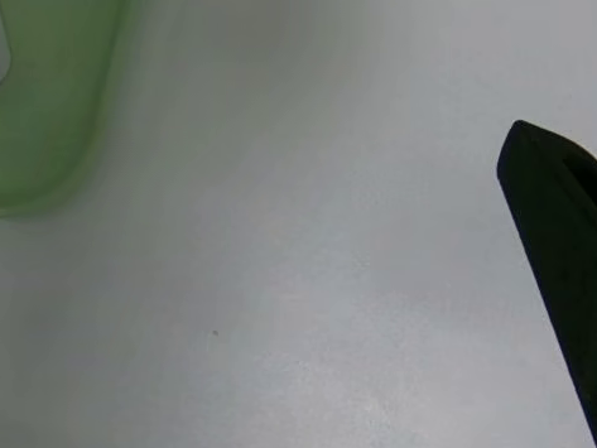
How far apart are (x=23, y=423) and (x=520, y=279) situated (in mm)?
160

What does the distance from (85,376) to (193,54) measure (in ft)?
0.352

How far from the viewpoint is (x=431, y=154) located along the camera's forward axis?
25.3 cm

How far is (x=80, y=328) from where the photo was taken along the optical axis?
0.834 feet

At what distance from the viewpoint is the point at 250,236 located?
0.831 feet

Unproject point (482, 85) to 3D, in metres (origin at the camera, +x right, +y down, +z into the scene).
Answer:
(0.051, -0.040, 0.251)

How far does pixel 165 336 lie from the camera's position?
256 millimetres

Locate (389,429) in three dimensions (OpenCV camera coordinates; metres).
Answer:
(0.026, 0.062, 0.264)

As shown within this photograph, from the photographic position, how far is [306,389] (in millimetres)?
261

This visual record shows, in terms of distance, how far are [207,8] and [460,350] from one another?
12.7 centimetres

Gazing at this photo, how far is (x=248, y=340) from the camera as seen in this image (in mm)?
258

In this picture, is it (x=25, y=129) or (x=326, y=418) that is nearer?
(x=25, y=129)

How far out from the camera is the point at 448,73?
0.250 metres

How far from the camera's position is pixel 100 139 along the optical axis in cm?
24.5

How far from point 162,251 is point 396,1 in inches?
3.98

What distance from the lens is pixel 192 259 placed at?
253 millimetres

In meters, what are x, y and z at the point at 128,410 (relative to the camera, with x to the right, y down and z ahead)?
(-0.055, 0.060, 0.259)

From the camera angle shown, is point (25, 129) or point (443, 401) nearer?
point (25, 129)

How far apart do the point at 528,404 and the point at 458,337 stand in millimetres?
28

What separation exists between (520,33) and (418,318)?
8.8cm
